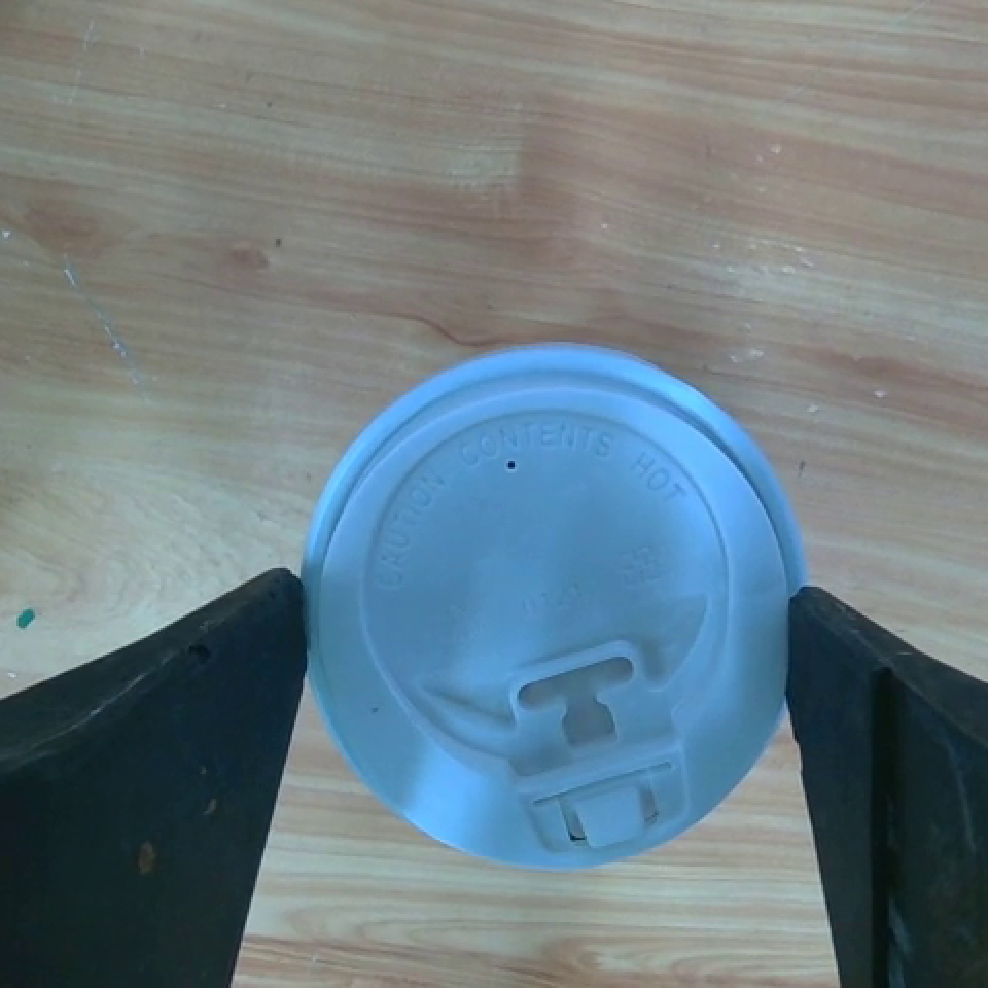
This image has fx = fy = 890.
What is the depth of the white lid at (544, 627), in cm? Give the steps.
Real size ≈ 8.6 cm
Opposite edges: (505, 862), (592, 348)
Apparent size = √((592 − 505)² + (862 − 348)²) = 521 px
Distance from the camera = focal length × real size / apparent size = 890 × 8.6 / 521 = 14.7 cm
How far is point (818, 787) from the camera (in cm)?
12.8
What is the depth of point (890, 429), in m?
0.24
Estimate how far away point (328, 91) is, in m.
0.23
